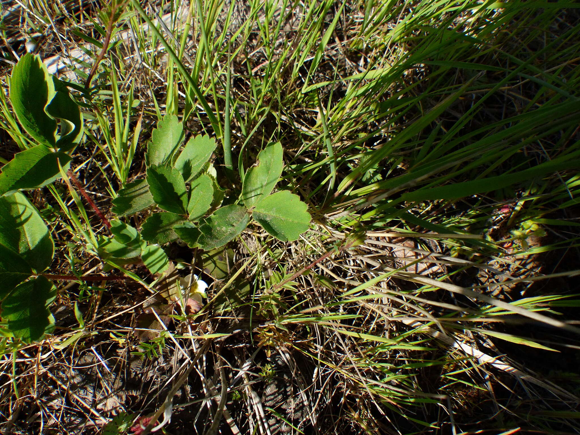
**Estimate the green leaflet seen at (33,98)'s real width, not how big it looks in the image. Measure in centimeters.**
1.9cm

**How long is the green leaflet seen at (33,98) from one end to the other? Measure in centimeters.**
3.9cm

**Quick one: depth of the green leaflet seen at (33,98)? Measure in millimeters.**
174mm

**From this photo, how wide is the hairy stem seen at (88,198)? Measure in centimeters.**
0.2cm

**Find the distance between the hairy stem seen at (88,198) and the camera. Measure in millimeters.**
196mm

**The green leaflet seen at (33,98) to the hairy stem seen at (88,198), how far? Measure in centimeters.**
5.0cm

